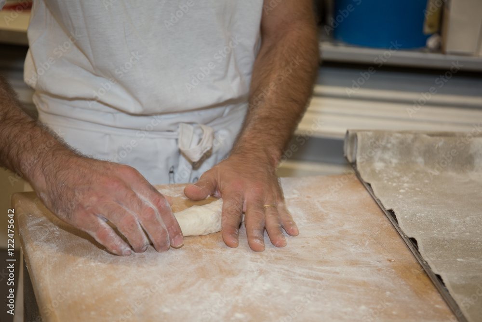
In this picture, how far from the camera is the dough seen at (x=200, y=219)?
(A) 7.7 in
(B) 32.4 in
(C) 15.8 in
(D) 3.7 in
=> (B)
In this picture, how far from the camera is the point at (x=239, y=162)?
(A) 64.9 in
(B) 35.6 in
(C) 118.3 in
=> (B)
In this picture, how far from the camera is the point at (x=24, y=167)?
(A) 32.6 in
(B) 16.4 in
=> (A)
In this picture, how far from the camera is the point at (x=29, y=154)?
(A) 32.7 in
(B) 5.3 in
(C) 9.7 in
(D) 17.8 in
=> (A)
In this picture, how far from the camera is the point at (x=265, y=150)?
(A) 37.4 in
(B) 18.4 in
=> (A)
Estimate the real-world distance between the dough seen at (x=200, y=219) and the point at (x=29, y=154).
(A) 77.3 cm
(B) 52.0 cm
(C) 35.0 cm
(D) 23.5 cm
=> (D)
